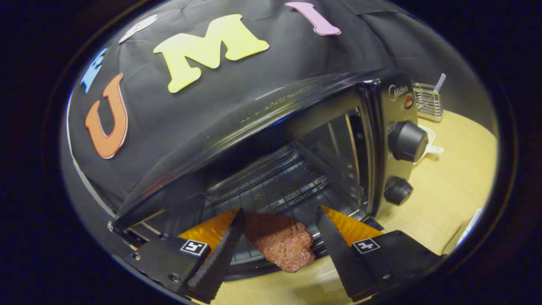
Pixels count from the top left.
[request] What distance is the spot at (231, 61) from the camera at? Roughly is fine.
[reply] 0.36 meters
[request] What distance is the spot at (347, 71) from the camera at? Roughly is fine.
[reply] 0.46 meters
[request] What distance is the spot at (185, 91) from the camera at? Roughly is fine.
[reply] 0.35 meters
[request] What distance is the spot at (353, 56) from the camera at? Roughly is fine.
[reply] 0.44 meters
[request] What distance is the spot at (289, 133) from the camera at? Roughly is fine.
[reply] 0.07 meters
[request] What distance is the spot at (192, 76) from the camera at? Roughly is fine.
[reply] 0.35 meters
